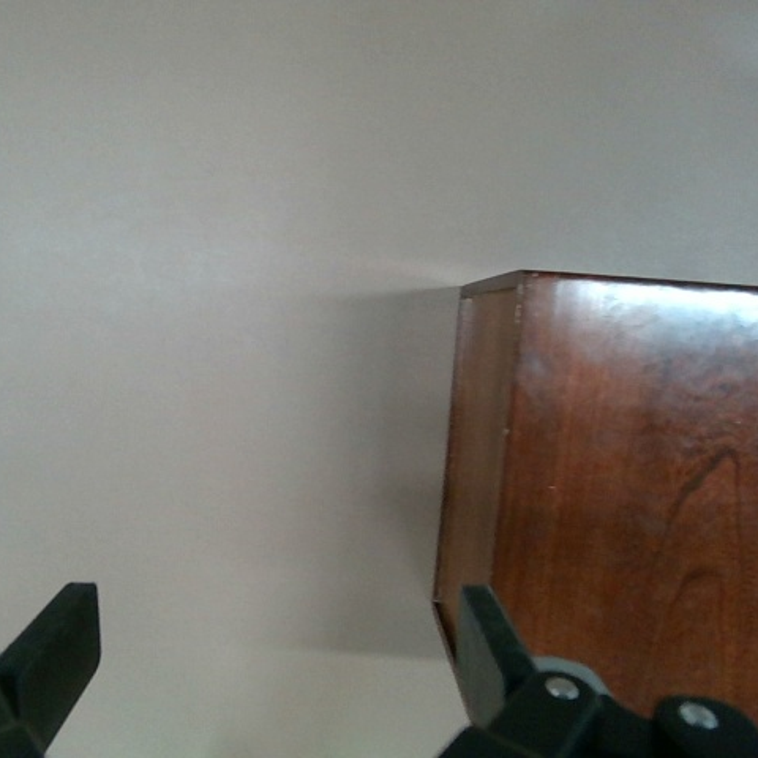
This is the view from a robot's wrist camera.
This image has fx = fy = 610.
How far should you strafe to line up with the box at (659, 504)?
right 25 centimetres

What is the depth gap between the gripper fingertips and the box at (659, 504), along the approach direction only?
27 centimetres

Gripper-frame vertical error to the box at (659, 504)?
down 5 centimetres

